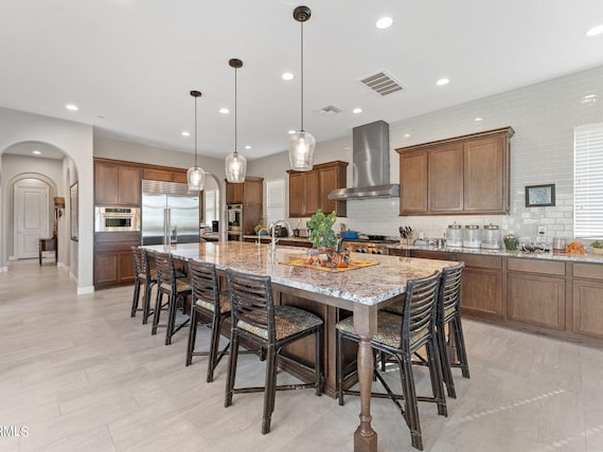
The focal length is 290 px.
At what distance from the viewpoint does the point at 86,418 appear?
1848 mm

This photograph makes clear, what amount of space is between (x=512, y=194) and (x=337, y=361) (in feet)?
11.6

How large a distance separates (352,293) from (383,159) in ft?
13.7

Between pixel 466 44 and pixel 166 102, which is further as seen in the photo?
pixel 166 102

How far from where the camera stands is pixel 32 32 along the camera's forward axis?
2634 mm

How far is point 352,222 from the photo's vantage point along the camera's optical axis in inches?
232

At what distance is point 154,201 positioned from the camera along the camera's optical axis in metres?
6.00

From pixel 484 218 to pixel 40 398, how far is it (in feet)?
17.0

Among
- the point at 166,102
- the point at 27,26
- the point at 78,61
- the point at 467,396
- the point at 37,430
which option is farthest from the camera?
the point at 166,102

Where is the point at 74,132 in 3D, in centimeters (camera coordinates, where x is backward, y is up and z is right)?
(-494, 161, -393)

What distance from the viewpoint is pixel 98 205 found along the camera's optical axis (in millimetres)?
5282

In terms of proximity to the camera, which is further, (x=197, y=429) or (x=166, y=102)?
(x=166, y=102)

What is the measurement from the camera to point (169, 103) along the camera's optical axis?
169 inches

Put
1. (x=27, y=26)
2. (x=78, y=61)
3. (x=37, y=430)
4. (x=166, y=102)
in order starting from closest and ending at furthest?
(x=37, y=430) < (x=27, y=26) < (x=78, y=61) < (x=166, y=102)

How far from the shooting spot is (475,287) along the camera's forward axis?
3.78m

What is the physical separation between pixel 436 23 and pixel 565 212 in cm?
279

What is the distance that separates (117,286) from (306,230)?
394cm

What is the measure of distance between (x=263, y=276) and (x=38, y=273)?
7.88m

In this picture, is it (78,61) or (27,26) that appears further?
(78,61)

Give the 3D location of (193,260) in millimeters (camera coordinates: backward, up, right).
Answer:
(-2399, -289, -897)

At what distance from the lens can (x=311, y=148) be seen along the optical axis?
2810 millimetres

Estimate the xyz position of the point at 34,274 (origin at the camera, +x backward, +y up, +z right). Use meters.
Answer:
(-6.65, -1.14, -6.25)

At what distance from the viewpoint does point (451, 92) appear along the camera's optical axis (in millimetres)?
4058
